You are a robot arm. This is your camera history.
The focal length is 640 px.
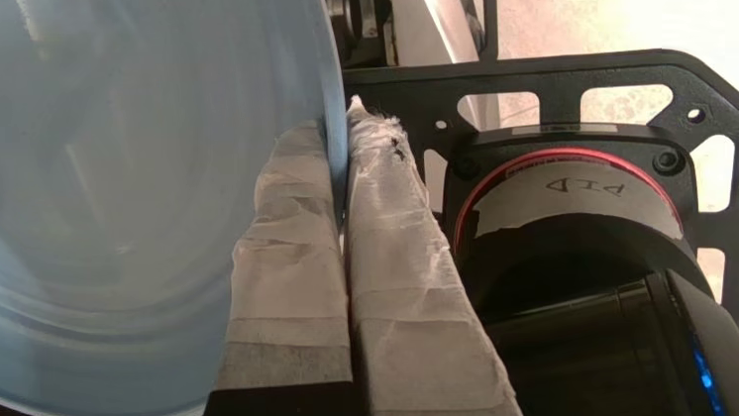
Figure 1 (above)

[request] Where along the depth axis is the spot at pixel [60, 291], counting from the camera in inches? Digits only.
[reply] 7.9
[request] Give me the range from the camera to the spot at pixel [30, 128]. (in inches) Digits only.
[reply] 7.4
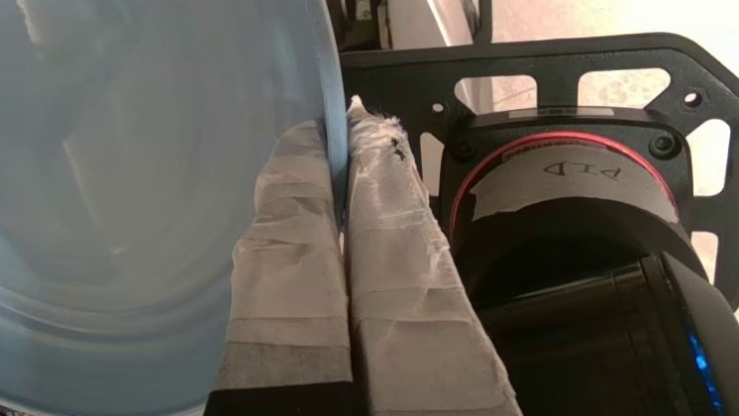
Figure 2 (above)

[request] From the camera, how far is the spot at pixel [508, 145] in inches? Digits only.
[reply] 9.3
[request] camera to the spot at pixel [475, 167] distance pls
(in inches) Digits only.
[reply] 9.4
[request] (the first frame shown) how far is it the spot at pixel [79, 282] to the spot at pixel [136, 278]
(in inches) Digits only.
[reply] 0.8
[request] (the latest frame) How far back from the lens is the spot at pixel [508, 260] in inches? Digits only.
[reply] 7.5
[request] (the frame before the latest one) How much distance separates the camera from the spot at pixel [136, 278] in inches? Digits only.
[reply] 7.7
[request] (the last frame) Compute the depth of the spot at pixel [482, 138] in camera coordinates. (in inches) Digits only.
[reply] 9.7
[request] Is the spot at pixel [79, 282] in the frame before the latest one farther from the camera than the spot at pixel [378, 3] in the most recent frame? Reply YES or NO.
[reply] NO
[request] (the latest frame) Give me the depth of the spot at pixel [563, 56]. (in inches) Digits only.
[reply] 9.4
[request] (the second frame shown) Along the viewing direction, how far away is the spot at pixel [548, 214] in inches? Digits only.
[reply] 7.6
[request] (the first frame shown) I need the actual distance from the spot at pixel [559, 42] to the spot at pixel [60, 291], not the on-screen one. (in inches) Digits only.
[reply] 39.6
